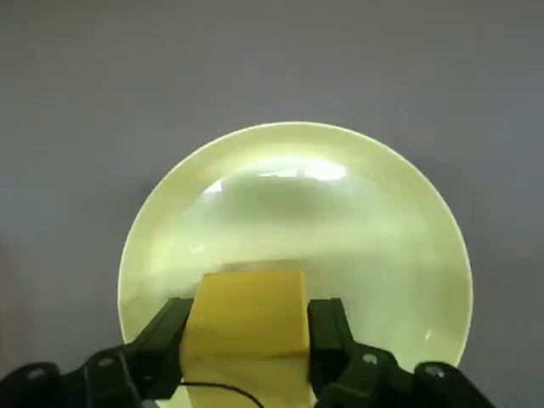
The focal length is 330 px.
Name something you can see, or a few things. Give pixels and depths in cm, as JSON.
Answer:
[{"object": "yellow plate", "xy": [374, 247], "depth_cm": 18.4}, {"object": "yellow cube", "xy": [247, 311], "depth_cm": 12.7}]

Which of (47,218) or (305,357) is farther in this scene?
(47,218)

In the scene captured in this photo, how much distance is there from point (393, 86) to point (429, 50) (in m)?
0.03

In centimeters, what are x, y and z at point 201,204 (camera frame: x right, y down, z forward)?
(-4.0, -0.2, 18.3)

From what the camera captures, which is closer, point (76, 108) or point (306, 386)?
point (306, 386)

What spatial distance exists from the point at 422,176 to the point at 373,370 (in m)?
0.11

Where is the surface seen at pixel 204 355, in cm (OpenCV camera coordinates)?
(-2.4, 5.1, 11.2)

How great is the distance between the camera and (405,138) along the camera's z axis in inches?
7.33

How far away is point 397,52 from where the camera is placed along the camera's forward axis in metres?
0.18

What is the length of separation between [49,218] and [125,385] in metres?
0.14

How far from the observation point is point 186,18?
0.18 meters

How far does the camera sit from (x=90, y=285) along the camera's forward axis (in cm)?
19.3

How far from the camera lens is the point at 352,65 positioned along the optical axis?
0.18 metres

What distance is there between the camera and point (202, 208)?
0.18 metres

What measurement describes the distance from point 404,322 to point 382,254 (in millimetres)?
41

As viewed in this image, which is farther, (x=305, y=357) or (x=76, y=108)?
(x=76, y=108)

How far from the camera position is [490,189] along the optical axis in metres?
0.19

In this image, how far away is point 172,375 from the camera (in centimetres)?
11.0
